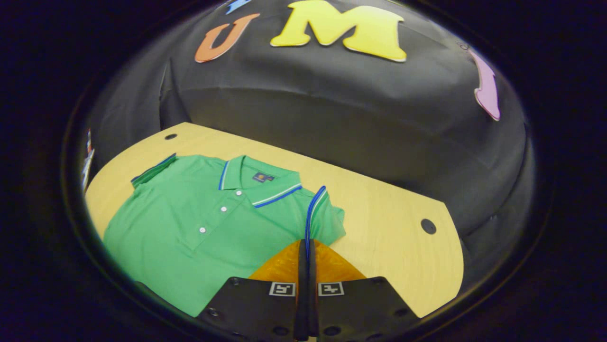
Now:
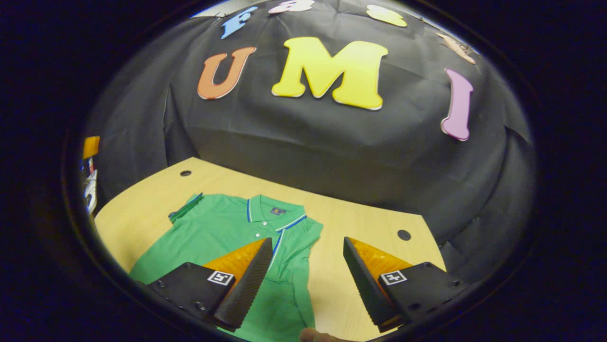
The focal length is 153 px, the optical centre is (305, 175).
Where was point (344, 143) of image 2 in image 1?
[358, 95]
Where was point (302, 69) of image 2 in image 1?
[307, 22]
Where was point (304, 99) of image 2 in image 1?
[308, 47]
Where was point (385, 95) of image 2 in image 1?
[408, 51]
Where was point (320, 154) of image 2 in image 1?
[326, 108]
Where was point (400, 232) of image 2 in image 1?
[424, 222]
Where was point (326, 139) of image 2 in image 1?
[336, 88]
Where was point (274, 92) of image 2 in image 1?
[273, 43]
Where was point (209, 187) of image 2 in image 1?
[190, 149]
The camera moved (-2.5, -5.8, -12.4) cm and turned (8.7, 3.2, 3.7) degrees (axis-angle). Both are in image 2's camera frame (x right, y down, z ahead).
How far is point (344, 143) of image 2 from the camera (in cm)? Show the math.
Same point in image 1: (358, 95)
Lens distortion: too large to triangulate
Depth ~ 44.7 cm
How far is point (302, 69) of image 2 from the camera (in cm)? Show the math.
Same point in image 1: (307, 22)
Lens distortion: too large to triangulate
Depth ~ 39.0 cm
